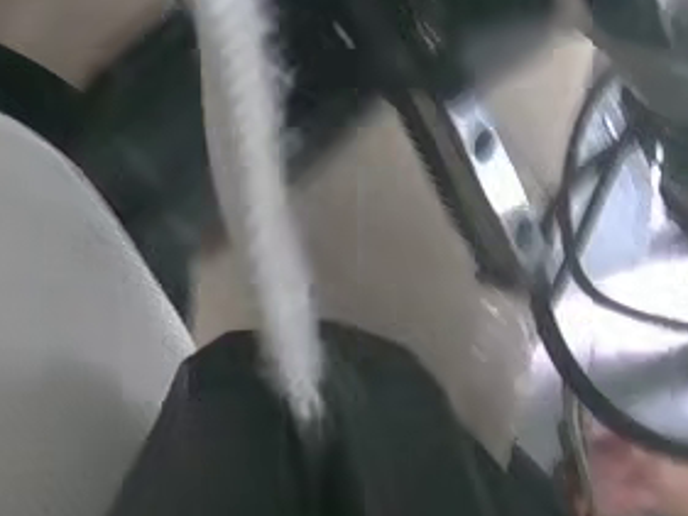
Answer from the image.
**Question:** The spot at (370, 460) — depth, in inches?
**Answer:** 2.5 in

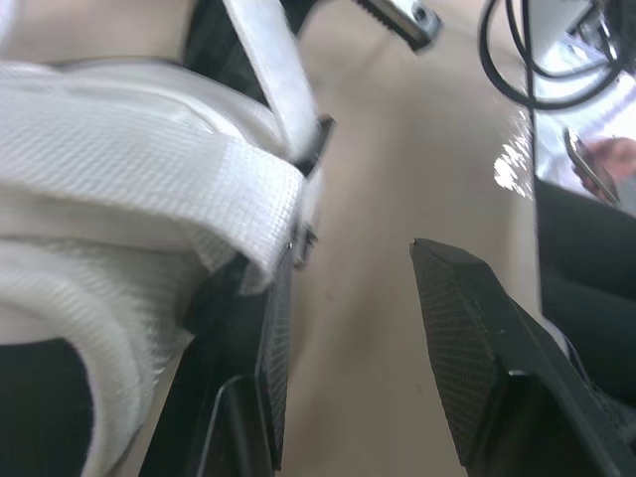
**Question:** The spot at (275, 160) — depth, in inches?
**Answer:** 3.1 in

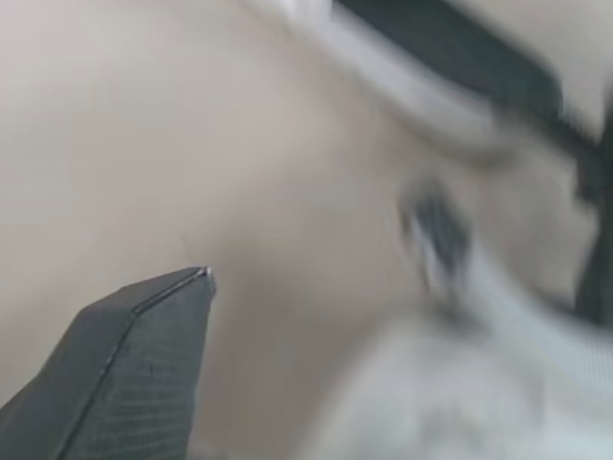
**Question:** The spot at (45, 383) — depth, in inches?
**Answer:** 2.7 in

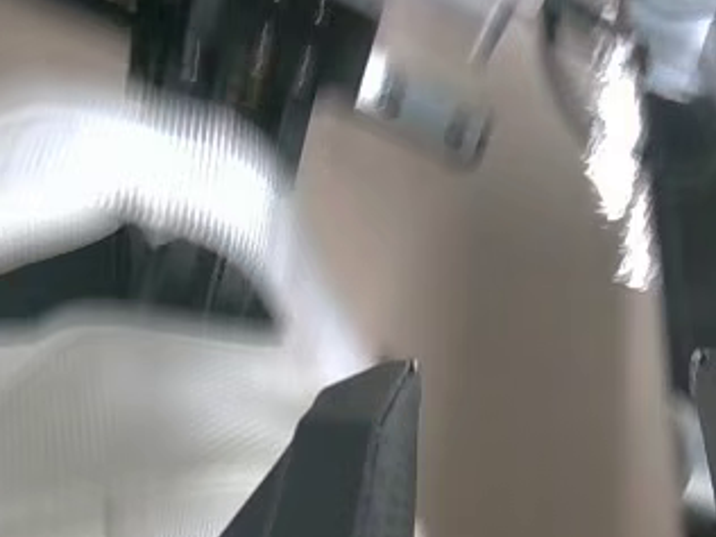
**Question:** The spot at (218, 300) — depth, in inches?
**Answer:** 7.4 in

